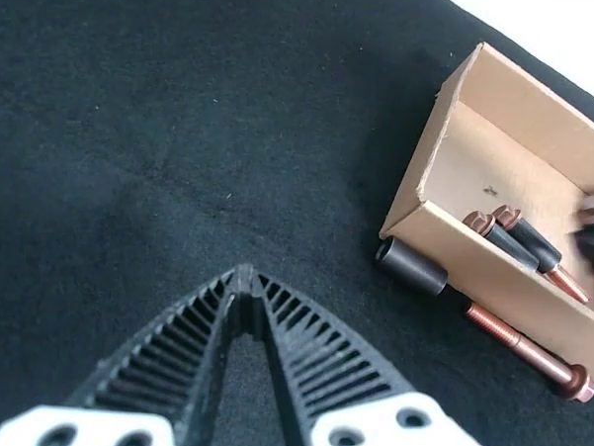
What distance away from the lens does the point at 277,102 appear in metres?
0.29

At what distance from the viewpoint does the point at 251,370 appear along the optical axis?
0.20 meters

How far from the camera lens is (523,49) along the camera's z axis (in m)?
0.42

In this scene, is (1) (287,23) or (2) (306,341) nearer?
(2) (306,341)

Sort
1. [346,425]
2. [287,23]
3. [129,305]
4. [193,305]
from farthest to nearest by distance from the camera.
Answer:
[287,23] → [129,305] → [193,305] → [346,425]

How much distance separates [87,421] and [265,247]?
16.3cm

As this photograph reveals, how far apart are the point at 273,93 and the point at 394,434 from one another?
254mm

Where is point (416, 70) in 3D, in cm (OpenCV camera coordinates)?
(9.5, -12.1, 35.6)

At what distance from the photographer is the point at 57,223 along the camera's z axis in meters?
0.21

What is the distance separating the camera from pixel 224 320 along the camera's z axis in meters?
0.11

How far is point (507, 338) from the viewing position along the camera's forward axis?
0.25 m

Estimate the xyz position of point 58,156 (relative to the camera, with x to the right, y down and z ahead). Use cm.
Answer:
(-12.0, -3.3, 22.6)

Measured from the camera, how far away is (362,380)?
88 millimetres

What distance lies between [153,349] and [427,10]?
410 mm

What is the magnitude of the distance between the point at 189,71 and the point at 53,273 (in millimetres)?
150

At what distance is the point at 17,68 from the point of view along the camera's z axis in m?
0.24

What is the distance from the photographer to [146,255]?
8.37 inches

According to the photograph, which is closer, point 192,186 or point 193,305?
point 193,305

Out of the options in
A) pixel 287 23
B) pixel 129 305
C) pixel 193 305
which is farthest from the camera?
pixel 287 23

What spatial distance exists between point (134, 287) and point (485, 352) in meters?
0.18

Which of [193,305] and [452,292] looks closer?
[193,305]

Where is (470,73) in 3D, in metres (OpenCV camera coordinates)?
(0.127, -0.109, 0.326)

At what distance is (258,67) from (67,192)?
151 mm
